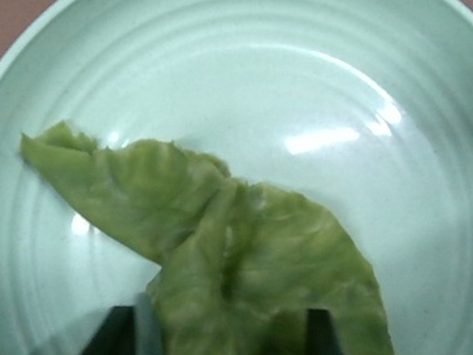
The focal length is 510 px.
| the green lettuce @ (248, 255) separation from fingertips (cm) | 3.3 |
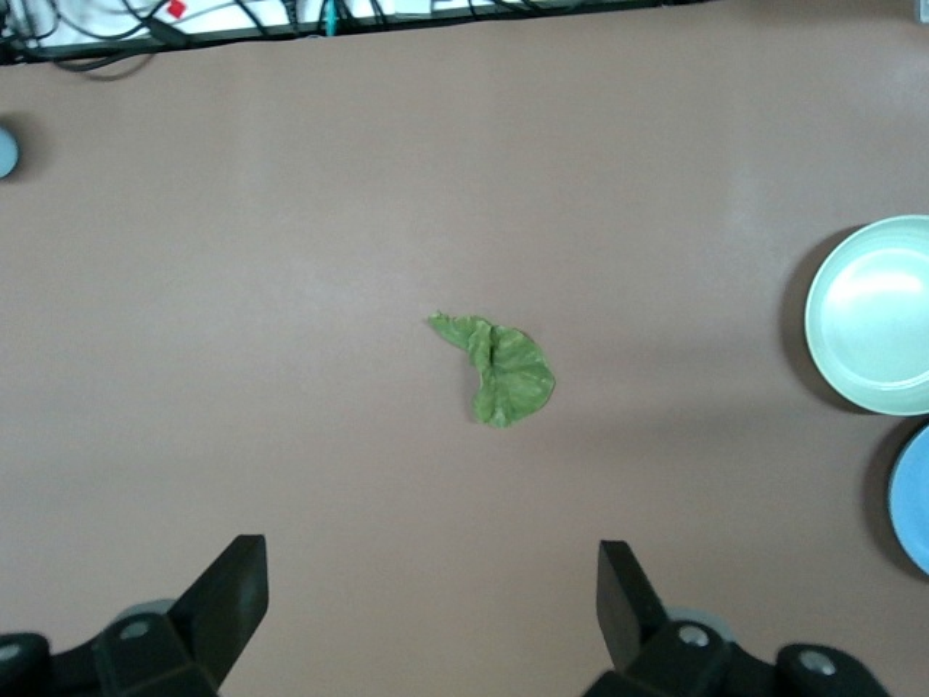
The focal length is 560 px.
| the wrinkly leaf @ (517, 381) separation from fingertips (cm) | 43.5 |
